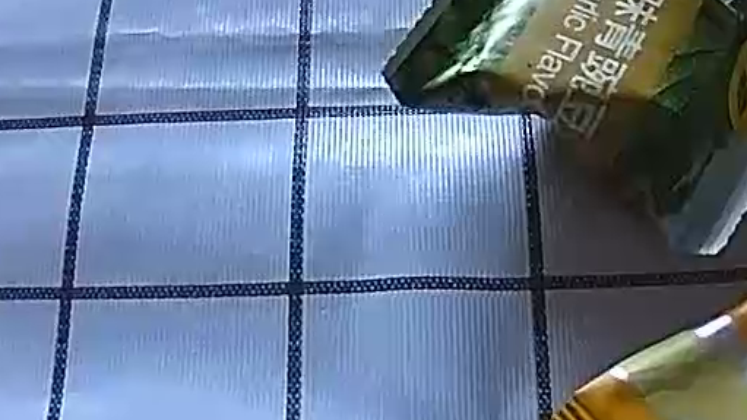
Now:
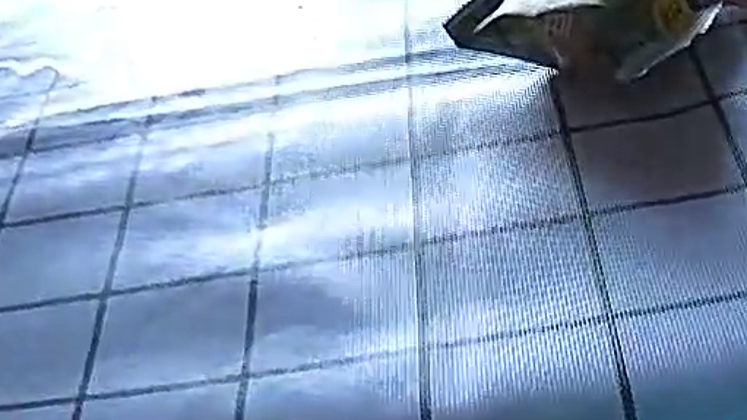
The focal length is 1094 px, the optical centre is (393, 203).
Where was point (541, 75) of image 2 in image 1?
[514, 138]
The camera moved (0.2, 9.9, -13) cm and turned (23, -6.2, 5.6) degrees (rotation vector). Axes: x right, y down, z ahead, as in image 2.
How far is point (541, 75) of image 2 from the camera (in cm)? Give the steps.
Match in image 1: (514, 138)
Lens distortion: small
Corrected for the turn = (514, 138) rotated by (-23, 6.2, -5.6) degrees = (663, 576)
Shift in y = 576 - 75 = 501 px
Pixels from centre = 576 - 203 = 373 px
Depth = (focal length * move down - pixels from centre * move ahead) / shift = (1094 * 9.9 - 373 * (-13)) / 501 = (10830.6 - (-4849)) / 501 = 15679.6 / 501 = 31.3 cm
